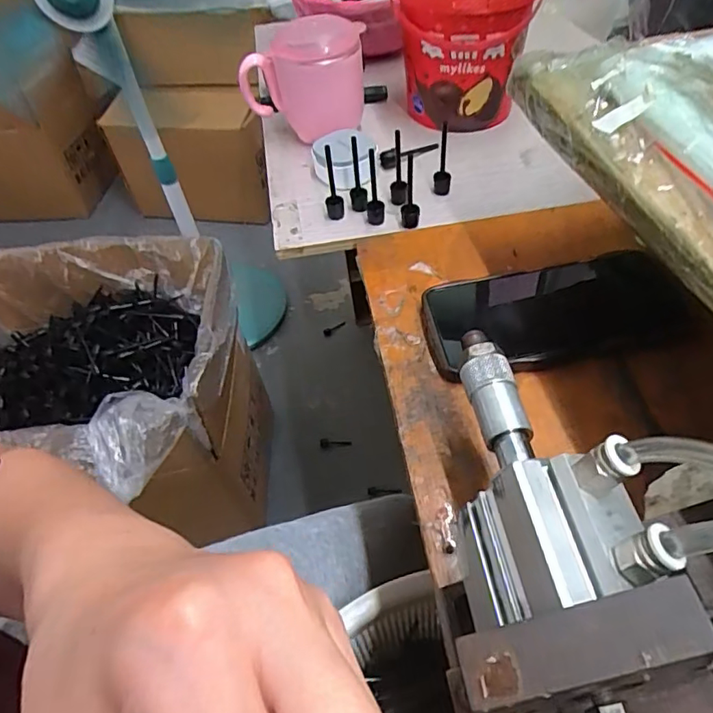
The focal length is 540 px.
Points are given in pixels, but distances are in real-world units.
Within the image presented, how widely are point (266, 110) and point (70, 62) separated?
4.819 ft

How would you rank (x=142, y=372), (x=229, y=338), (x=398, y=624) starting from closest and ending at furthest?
(x=398, y=624)
(x=229, y=338)
(x=142, y=372)

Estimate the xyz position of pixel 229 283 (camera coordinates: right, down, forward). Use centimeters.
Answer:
(-18.1, -10.5, 78.9)

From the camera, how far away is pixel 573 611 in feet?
0.511

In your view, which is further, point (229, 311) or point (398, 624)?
point (229, 311)

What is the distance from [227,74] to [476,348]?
52.28 inches

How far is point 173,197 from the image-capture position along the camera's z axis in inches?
44.91

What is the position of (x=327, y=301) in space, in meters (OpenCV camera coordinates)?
(-0.074, -0.146, 1.411)

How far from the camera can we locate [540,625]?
158 mm

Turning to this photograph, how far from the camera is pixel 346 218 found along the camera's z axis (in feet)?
1.487

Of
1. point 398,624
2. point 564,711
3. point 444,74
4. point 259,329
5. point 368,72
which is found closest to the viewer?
point 564,711

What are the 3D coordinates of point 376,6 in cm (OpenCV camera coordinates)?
(2.2, -37.7, 57.2)

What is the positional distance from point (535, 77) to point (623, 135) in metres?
0.080

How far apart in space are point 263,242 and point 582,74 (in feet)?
4.756

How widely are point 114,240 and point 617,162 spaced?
84.0 centimetres

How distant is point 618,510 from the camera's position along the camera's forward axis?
183 millimetres

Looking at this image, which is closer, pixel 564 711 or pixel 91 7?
pixel 564 711

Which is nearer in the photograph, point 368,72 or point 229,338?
point 368,72

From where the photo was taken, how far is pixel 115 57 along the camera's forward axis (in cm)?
90.0

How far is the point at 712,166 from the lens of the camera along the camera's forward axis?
21.0 cm

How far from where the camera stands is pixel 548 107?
286 millimetres

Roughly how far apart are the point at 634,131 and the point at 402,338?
18.0cm

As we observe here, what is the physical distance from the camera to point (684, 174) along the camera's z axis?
0.714 feet
